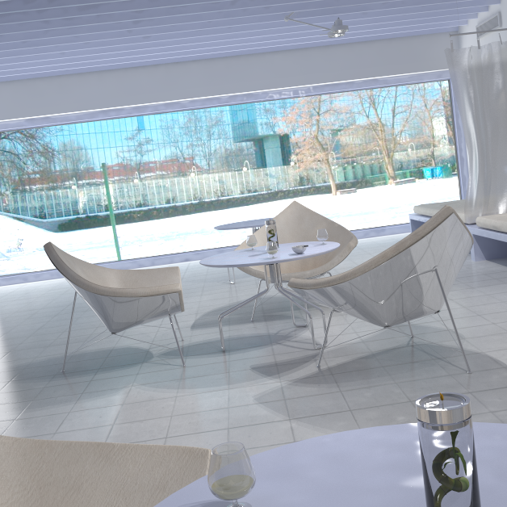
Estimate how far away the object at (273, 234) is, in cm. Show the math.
Edges: (271, 218), (272, 253)
Physical span ≈ 20.7 cm
Span in the image = √((272 − 271)² + (253 − 218)²) = 35 px
Focal length ≈ 720 px
Distance = focal length × physical span / span in the image = 720 × 20.7 / 35 = 425.8 cm
